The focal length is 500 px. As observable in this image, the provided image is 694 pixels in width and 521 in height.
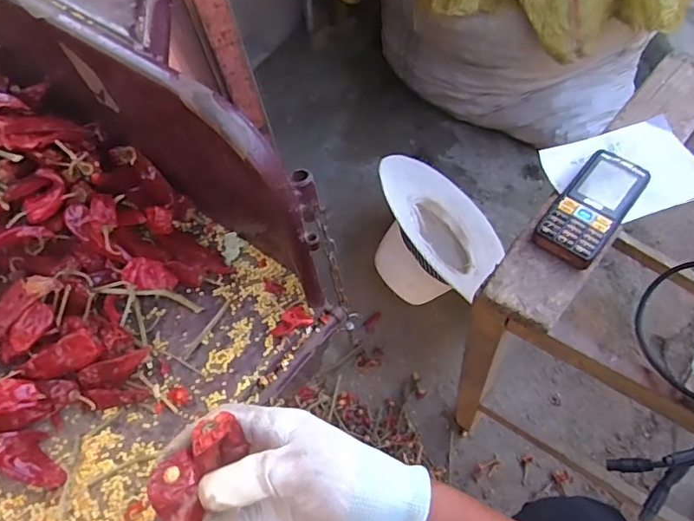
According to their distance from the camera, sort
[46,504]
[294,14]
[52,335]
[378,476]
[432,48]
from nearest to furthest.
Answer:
1. [378,476]
2. [46,504]
3. [52,335]
4. [432,48]
5. [294,14]

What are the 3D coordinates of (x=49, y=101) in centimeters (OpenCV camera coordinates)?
(-33.1, -17.5, 60.2)

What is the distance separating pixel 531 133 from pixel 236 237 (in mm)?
724

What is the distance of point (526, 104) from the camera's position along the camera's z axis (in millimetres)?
1033

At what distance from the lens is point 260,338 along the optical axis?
1.585 feet

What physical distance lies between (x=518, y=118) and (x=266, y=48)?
687 mm

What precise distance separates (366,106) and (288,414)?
1.012 meters

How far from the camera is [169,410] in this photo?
0.456 m

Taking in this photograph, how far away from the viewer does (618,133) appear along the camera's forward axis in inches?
19.96

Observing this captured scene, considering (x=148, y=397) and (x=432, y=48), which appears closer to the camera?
(x=148, y=397)

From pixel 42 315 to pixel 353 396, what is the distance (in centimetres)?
49.7

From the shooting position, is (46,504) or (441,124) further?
(441,124)

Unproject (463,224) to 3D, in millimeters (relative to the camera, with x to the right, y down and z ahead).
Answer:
(221, -66, 937)

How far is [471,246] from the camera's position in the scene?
91.7 cm

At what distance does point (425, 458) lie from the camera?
763mm

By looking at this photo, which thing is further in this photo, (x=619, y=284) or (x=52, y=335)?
(x=619, y=284)

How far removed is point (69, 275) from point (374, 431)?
49.8cm

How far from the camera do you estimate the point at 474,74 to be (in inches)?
39.51

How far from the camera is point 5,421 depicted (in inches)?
17.54

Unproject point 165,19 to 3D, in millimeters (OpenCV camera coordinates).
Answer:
(-135, -178, 403)

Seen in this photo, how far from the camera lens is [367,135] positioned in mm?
1106

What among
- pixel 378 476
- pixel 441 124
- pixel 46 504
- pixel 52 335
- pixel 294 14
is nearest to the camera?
pixel 378 476

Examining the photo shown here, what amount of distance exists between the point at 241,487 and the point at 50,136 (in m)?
0.449
